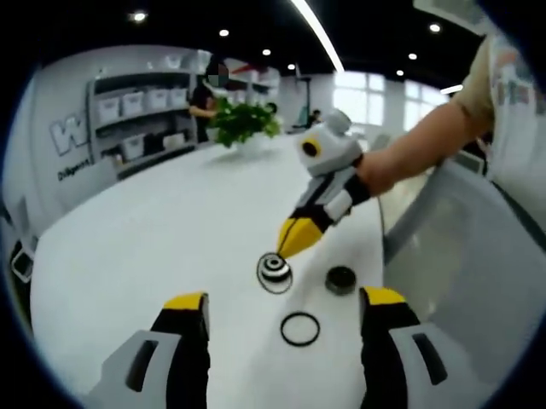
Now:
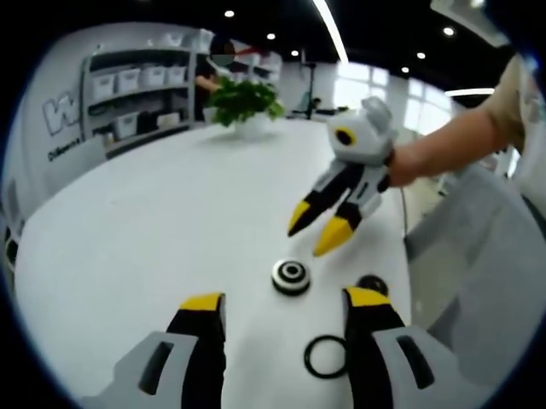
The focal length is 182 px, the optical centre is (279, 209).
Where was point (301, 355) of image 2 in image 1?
[279, 329]
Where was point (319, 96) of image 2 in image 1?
[318, 108]
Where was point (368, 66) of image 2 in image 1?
[363, 73]
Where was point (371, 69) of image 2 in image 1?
[367, 76]
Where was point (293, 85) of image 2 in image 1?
[291, 100]
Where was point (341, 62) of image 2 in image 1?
[337, 72]
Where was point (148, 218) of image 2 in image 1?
[162, 230]
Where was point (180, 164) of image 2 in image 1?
[187, 184]
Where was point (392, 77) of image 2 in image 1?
[388, 82]
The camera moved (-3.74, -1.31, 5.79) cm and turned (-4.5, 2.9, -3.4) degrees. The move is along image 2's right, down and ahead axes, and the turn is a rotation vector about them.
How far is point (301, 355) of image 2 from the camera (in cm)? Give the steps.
Same point in image 1: (279, 329)
Lens distortion: too large to triangulate
Depth ≈ 12.3 cm
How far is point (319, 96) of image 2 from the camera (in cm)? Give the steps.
Same point in image 1: (318, 108)
Lens distortion: too large to triangulate
Depth ≈ 417.8 cm
